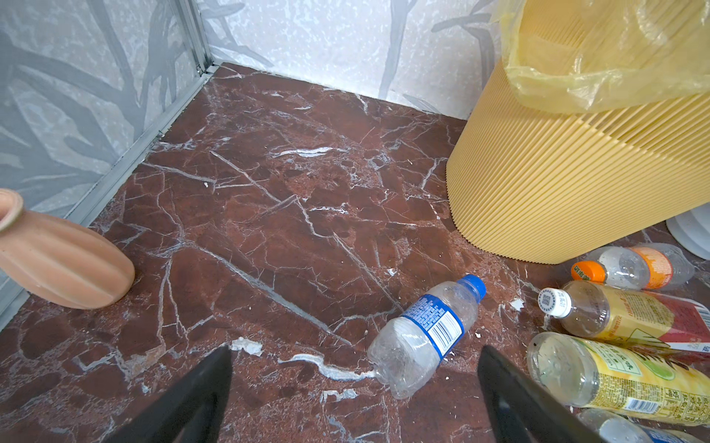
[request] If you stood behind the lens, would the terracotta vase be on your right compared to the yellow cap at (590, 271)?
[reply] no
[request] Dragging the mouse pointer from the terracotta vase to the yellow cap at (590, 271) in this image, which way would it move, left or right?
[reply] right
